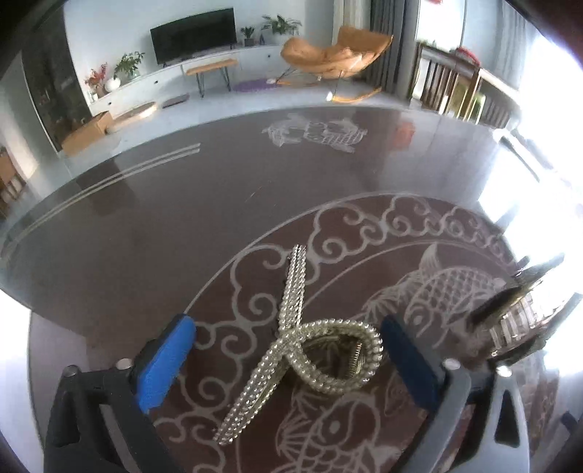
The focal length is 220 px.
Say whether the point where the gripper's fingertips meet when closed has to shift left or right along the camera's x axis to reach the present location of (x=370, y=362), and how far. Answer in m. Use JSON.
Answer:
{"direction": "right", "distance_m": 0.039}

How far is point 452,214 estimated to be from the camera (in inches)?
6.45

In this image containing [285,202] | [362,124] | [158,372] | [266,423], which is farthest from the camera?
[362,124]

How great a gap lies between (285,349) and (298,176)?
143 millimetres

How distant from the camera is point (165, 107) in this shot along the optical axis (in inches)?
67.21

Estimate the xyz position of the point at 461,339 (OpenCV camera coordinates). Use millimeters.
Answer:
(115, 58, 107)

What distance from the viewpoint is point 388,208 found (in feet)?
0.54

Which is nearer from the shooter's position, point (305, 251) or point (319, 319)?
point (319, 319)

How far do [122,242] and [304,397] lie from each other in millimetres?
177

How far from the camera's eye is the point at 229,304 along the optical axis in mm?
127

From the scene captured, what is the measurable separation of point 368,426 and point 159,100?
2.83 metres

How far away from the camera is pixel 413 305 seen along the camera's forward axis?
0.12m

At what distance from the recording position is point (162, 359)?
0.07 m

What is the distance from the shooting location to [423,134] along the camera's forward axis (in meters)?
0.25

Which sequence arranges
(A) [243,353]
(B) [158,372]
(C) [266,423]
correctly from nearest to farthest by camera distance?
(B) [158,372]
(C) [266,423]
(A) [243,353]

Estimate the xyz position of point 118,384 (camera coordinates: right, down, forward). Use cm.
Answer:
(-5.7, 4.5, 5.0)

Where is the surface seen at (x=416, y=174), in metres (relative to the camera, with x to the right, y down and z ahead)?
(0.131, -0.078, 0.192)

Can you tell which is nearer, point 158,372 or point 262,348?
point 158,372

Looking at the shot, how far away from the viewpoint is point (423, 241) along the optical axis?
0.486 feet

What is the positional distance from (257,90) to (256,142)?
206.5 cm

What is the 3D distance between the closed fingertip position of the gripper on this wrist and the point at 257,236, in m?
0.05

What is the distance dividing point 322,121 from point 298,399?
287 millimetres

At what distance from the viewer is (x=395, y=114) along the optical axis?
27.8 centimetres

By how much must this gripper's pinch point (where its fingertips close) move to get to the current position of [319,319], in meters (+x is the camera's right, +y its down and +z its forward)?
(0.018, 0.003, -0.009)

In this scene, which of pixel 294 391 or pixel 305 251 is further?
pixel 305 251

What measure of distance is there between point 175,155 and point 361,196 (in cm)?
20.3

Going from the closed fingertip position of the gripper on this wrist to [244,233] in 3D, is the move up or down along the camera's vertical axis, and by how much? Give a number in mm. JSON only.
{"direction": "up", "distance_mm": 48}
